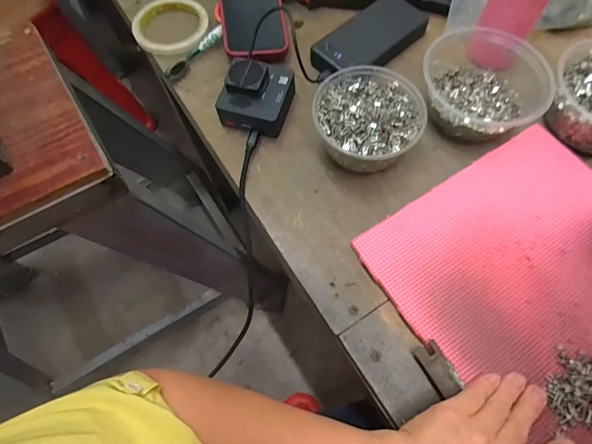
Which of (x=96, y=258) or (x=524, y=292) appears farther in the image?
(x=96, y=258)

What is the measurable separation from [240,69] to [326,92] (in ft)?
0.34

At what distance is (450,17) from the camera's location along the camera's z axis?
47.2 centimetres

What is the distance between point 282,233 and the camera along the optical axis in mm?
385

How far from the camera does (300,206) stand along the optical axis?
1.293 feet

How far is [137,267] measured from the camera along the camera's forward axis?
1093 millimetres

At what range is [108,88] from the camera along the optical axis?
1.09 metres

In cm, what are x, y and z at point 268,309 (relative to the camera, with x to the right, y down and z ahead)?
(-7.8, 25.2, 106.2)

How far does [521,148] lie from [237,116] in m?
0.32

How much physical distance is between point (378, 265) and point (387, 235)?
1.25 inches

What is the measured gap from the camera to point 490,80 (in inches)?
16.87

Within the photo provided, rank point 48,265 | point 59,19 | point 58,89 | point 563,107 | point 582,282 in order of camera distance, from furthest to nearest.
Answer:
1. point 48,265
2. point 59,19
3. point 58,89
4. point 563,107
5. point 582,282

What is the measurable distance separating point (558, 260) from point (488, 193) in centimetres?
9.2

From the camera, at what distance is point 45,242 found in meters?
1.02

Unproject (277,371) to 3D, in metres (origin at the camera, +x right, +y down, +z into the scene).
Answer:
(-0.047, 0.405, 0.996)

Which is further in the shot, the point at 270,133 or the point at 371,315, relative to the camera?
the point at 270,133

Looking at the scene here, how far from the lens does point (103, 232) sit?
576 mm

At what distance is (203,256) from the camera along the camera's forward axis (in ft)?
2.48

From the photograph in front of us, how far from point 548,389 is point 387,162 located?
25.0cm

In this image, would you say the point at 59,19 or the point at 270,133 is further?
the point at 59,19

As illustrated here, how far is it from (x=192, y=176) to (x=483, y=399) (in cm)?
91.6

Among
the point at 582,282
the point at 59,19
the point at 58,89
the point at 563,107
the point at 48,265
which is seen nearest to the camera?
the point at 582,282

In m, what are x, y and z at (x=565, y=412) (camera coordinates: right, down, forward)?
(0.225, 0.159, 0.290)
